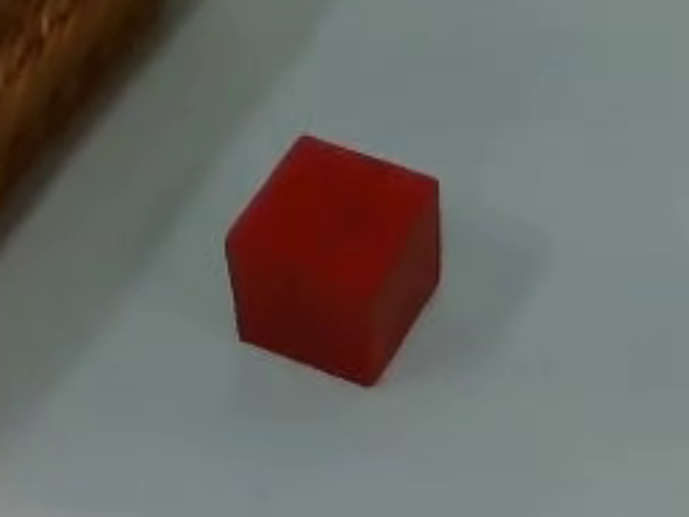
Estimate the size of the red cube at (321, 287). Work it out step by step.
Physical span ≈ 6.8 cm
Endpoints: (295, 359), (371, 156)
Span in the image = √((371 − 295)² + (359 − 156)²) = 217 px
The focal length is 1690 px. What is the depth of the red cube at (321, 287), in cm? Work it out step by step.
Depth = focal length × physical span ÷ span in the image = 1690 × 6.8 ÷ 217 = 53.0 cm
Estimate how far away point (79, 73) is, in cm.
57.9
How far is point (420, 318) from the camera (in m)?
0.542
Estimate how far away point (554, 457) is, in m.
0.509
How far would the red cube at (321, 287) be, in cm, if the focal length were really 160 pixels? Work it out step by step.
Depth = focal length × physical span ÷ span in the image = 160 × 6.8 ÷ 217 = 5.0 cm
